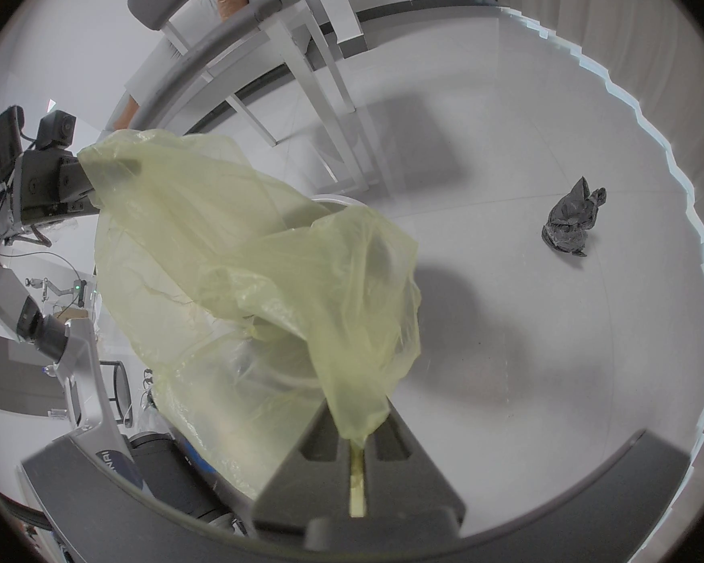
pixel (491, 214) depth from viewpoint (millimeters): 392
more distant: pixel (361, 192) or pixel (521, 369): pixel (361, 192)
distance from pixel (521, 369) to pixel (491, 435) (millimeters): 143
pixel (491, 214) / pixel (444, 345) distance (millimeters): 298
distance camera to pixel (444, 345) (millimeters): 379
